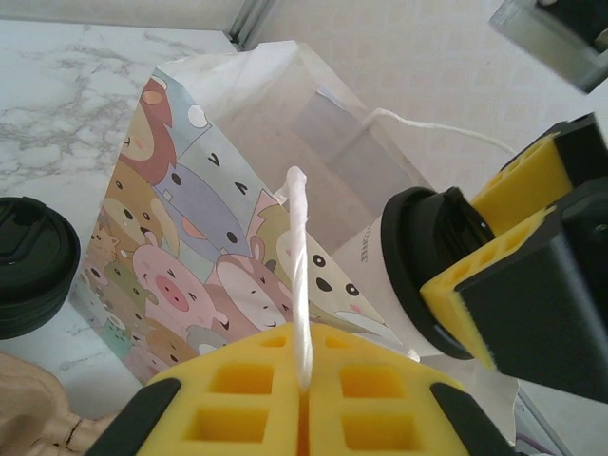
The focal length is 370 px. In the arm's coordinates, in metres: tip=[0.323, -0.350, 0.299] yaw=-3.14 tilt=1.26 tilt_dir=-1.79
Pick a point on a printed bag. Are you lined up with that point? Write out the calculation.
Printed bag: at (190, 218)
Spot straight below the gripper: (94, 455)
Offset right in the picture ~ -0.022 m, ignoring height (the point only appears right of the landing spot because of the viewpoint)
Offset up in the picture ~ 0.075 m
Picture right, in the arm's axes = (cos(yaw), sin(yaw)) = (cos(-3.14), sin(-3.14)) = (-1.000, -0.002)
Picture up, in the arm's axes = (-sin(yaw), cos(yaw)) = (0.002, -1.000)
Move = offset right * picture right + offset up * picture up = -0.022 * (-1.000, -0.002) + 0.075 * (0.002, -1.000) = (0.022, -0.075) m
Goal = tip + move = (0.323, -0.350) + (0.022, -0.075) = (0.345, -0.425) m
Length of the move = sqrt(0.022**2 + (-0.075)**2) = 0.078 m
Lined up (within 0.02 m)? 0.078 >= 0.02, so no
